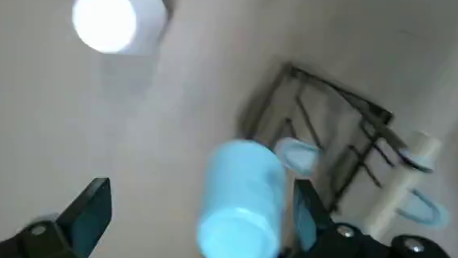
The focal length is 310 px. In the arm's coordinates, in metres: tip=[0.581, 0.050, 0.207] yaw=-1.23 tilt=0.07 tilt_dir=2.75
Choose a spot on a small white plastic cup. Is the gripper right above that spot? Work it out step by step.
Small white plastic cup: at (117, 18)
Spot straight below the gripper: (224, 96)
Offset right in the picture ≈ -0.088 m
Offset up in the picture ≈ 0.086 m
Picture right, in the arm's axes = (cos(yaw), sin(yaw)) = (cos(-1.23), sin(-1.23)) = (0.334, -0.942)
Picture up, in the arm's axes = (-sin(yaw), cos(yaw)) = (0.942, 0.334)
Move = offset right · picture right + offset up · picture up = -0.088 · (0.334, -0.942) + 0.086 · (0.942, 0.334) = (0.052, 0.112) m
New position = tip + move = (0.581, 0.050) + (0.052, 0.112) = (0.633, 0.162) m
Length of the move = √(0.052² + 0.112²) = 0.123 m
Lined up (within 0.02 m)? 0.123 ≥ 0.02, so no
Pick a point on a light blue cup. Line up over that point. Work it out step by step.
Light blue cup: at (239, 223)
Spot straight below the gripper: (224, 96)
Offset right in the picture ≈ 0.018 m
Offset up in the picture ≈ -0.051 m
Picture right, in the arm's axes = (cos(yaw), sin(yaw)) = (cos(-1.23), sin(-1.23)) = (0.334, -0.942)
Picture up, in the arm's axes = (-sin(yaw), cos(yaw)) = (0.942, 0.334)
Move = offset right · picture right + offset up · picture up = 0.018 · (0.334, -0.942) + (-0.051) · (0.942, 0.334) = (-0.042, -0.034) m
New position = tip + move = (0.581, 0.050) + (-0.042, -0.034) = (0.539, 0.016) m
Length of the move = √((-0.042)² + (-0.034)²) = 0.054 m
Lined up before moving (within 0.02 m)? 0.054 ≥ 0.02, so no
